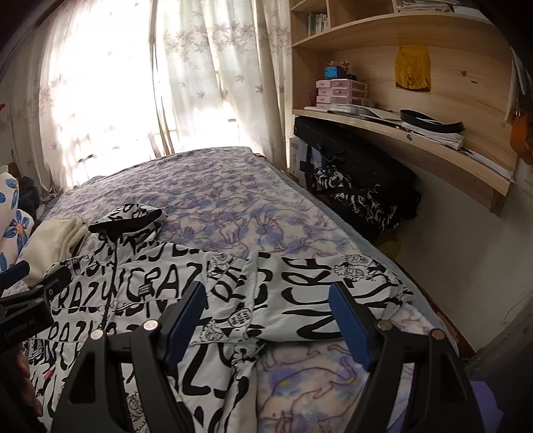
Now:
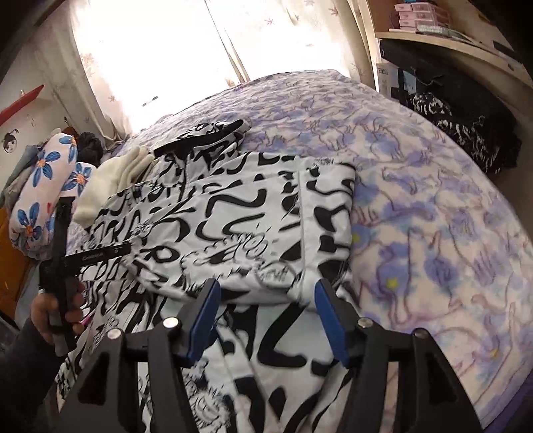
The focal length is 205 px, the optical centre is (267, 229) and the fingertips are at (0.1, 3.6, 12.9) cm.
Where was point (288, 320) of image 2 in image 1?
[196, 365]
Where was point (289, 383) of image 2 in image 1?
[203, 403]
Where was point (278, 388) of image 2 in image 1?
[198, 407]
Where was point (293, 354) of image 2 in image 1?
[202, 386]
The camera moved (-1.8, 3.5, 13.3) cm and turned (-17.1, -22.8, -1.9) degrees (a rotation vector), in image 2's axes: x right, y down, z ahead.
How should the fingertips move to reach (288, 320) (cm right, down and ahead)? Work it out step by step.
Same point in image 1: (196, 365)
Lens distortion: too large to triangulate
Depth by eye ≈ 17.7 cm
Right of the camera ≈ 2.0 cm
Down from the camera ≈ 8.5 cm
Offset = (right, down, depth) − fingertips = (2.0, 8.5, 17.7) − (0.1, 3.6, 12.9) = (1.9, 4.9, 4.8) cm
Between the fingers? no
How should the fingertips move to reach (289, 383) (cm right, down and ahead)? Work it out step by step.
Same point in image 1: (203, 403)
Lens distortion: too large to triangulate
Depth by eye ≈ 13.2 cm
Right of the camera ≈ 1.8 cm
Down from the camera ≈ 12.6 cm
Offset = (right, down, depth) − fingertips = (1.8, 12.6, 13.2) − (0.1, 3.6, 12.9) = (1.7, 9.0, 0.3) cm
Between the fingers? no
